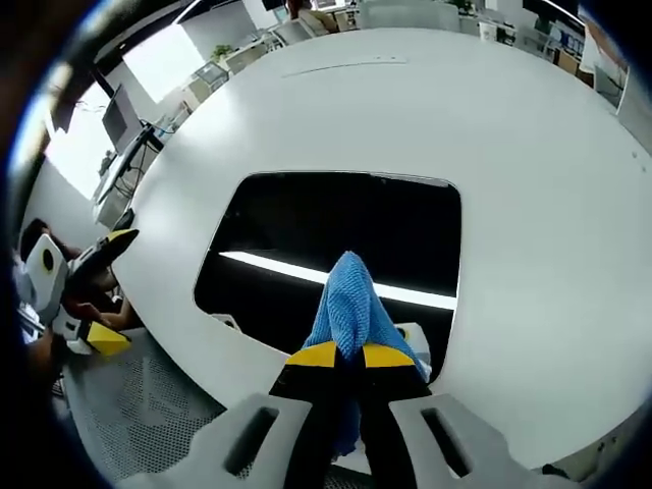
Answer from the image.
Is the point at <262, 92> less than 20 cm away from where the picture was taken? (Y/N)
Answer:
N
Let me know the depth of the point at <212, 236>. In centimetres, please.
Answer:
The camera is 20.4 cm from the point at <212, 236>.
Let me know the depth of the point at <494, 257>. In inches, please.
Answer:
5.0 in or so.
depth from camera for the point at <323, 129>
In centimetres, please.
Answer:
That's 23.0 cm.
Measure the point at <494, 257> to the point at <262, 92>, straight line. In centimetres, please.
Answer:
They're about 50.7 cm apart.
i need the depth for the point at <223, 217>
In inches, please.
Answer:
I'd estimate 8.2 in.
